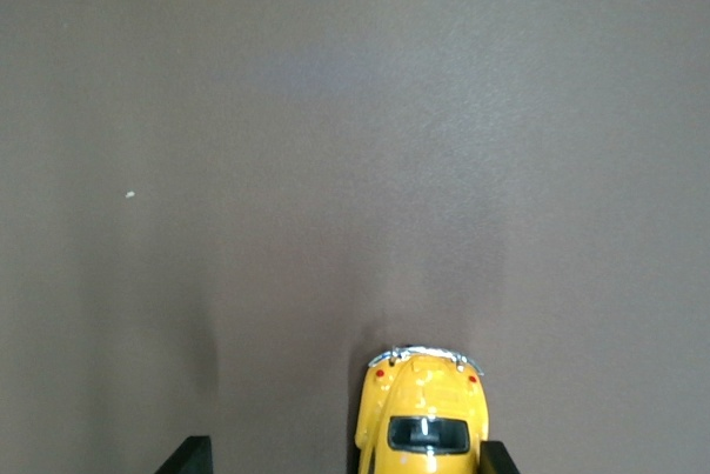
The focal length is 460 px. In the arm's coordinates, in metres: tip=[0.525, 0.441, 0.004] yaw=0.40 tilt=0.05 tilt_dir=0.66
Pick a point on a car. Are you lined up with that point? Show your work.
Car: at (421, 428)
Where the gripper would land: (349, 440)
Gap right in the picture ≈ 0.024 m
Gap up in the picture ≈ 0.017 m
Picture right, in the arm's axes = (cos(yaw), sin(yaw)) = (cos(0.40), sin(0.40)) = (0.921, 0.389)
Picture up, in the arm's axes = (-sin(yaw), cos(yaw)) = (-0.389, 0.921)
Move = gap right * picture right + gap up * picture up = 0.024 * (0.921, 0.389) + 0.017 * (-0.389, 0.921) = (0.015, 0.025) m
Target = tip + move = (0.525, 0.441) + (0.015, 0.025) = (0.540, 0.466) m
Distance to move = sqrt(0.015^2 + 0.025^2) = 0.029 m
Lined up (within 0.02 m)? 0.029 >= 0.02, so no
